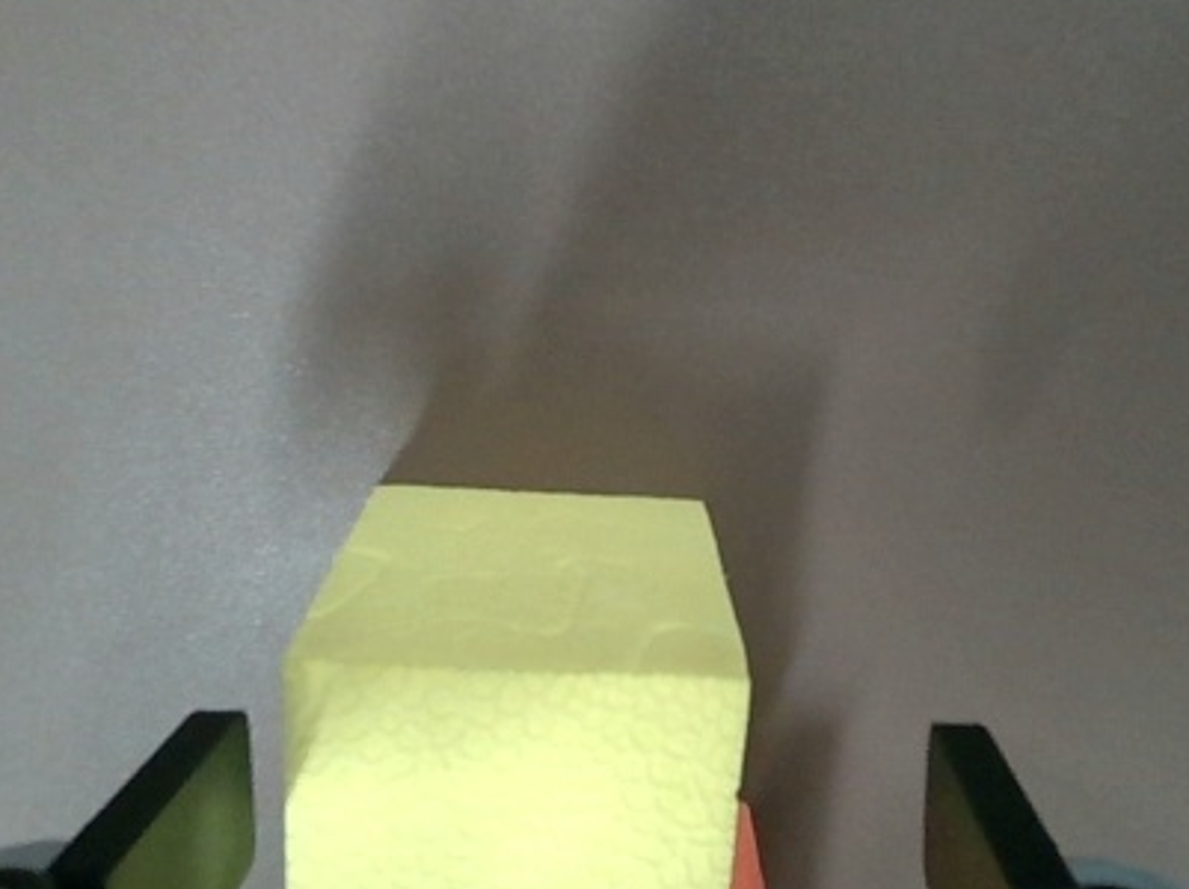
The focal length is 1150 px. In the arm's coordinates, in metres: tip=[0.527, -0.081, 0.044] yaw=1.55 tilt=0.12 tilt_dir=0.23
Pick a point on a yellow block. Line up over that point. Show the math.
Yellow block: pixel (520, 795)
Where the gripper would land: (589, 781)
Gap right in the image: about -0.008 m
Gap up in the image: about 0.007 m
Image right, in the arm's axes = (cos(yaw), sin(yaw)) = (cos(1.55), sin(1.55)) = (0.021, 1.000)
Image up, in the arm's axes = (-sin(yaw), cos(yaw)) = (-1.000, 0.021)
Move = gap right * image right + gap up * image up = -0.008 * (0.021, 1.000) + 0.007 * (-1.000, 0.021) = (-0.007, -0.008) m
New position = tip + move = (0.527, -0.081) + (-0.007, -0.008) = (0.520, -0.089) m
Distance to move = sqrt((-0.007)^2 + (-0.008)^2) = 0.011 m
Lined up already (within 0.02 m)? 0.011 < 0.02, so yes
